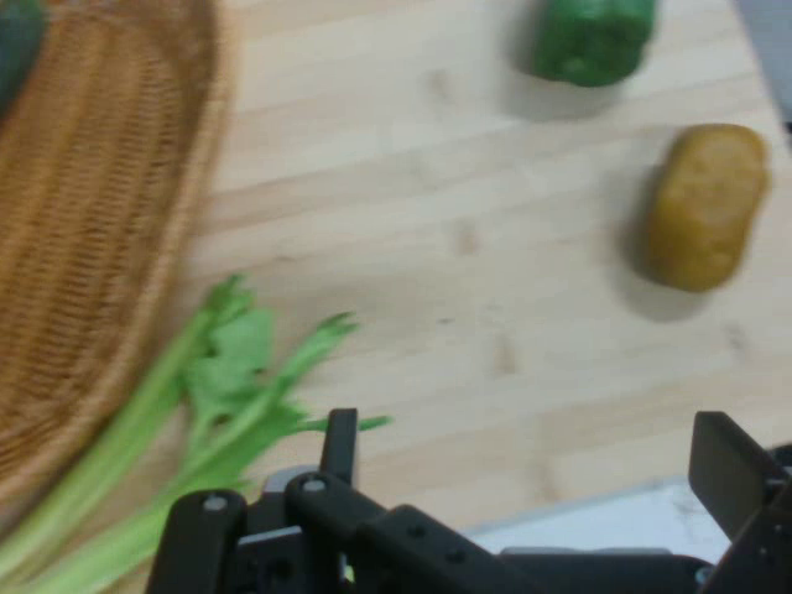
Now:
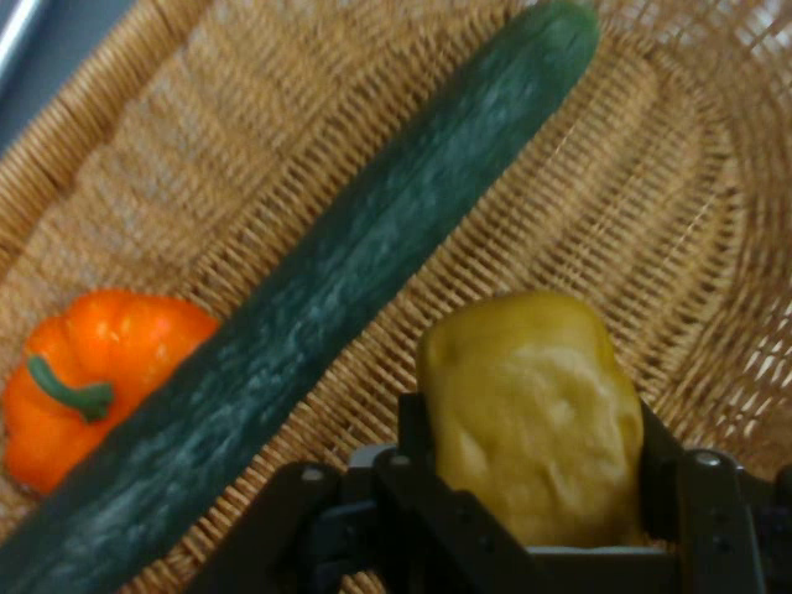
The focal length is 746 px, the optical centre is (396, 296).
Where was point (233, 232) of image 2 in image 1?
out of view
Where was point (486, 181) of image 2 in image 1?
out of view
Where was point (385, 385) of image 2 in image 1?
out of view
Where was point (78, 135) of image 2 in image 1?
out of view
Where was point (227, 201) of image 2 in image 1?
out of view
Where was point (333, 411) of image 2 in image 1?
out of view
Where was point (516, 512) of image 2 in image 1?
out of view
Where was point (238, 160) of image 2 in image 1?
out of view
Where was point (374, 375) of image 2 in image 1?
out of view
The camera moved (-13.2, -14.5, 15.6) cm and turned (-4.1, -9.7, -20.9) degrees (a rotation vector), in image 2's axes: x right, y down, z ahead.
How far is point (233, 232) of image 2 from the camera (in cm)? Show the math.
In image 1: out of view, so can't triangulate
Depth ≈ 29.5 cm
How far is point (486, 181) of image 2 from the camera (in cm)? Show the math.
In image 1: out of view, so can't triangulate
Depth ≈ 26.7 cm
